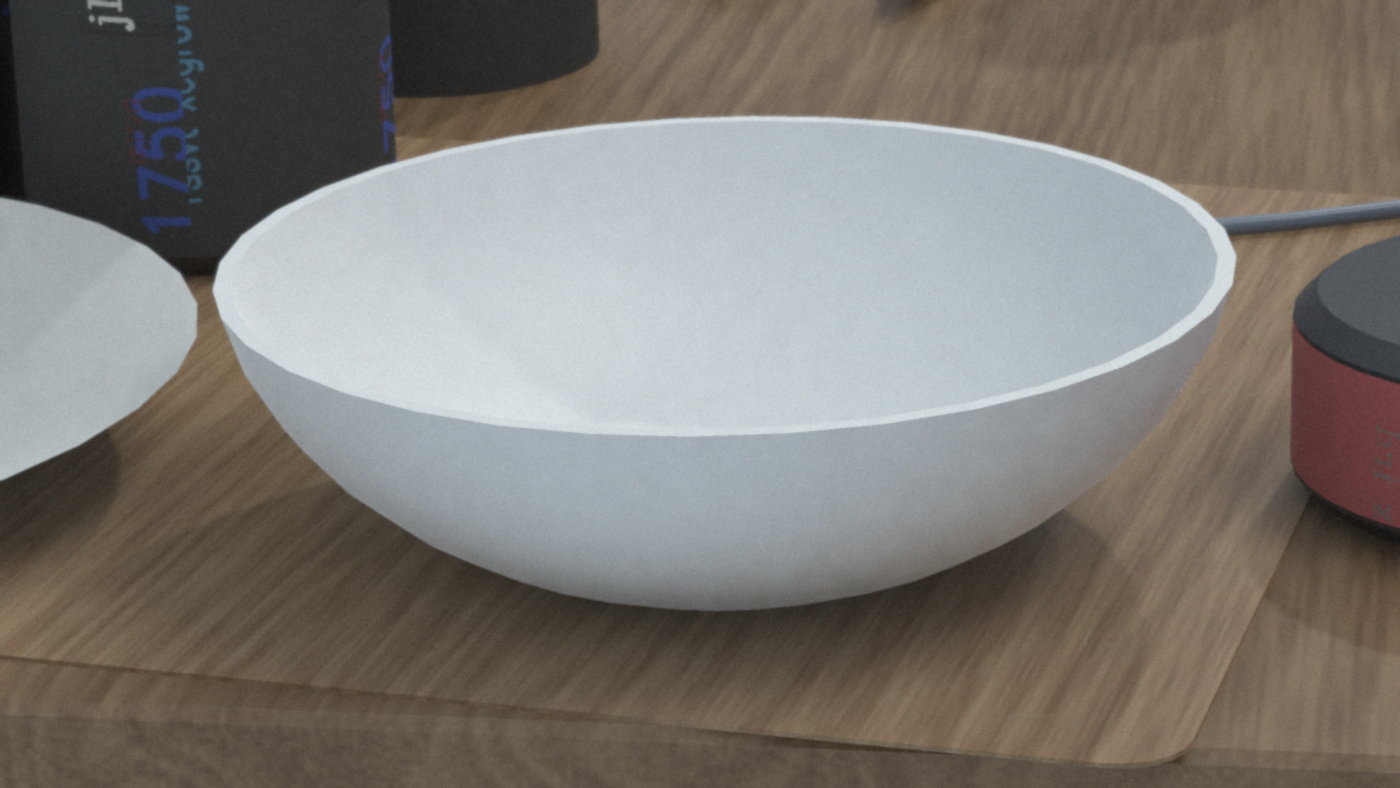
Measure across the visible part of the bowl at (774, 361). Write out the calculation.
Physical size ≈ 15.4 cm
Opposite edges: (248, 379), (1207, 348)
Size in the image = √((1207 - 248)² + (379 - 348)²) = 960 px
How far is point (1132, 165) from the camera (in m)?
0.95
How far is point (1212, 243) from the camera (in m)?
0.74
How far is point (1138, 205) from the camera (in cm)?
77.8
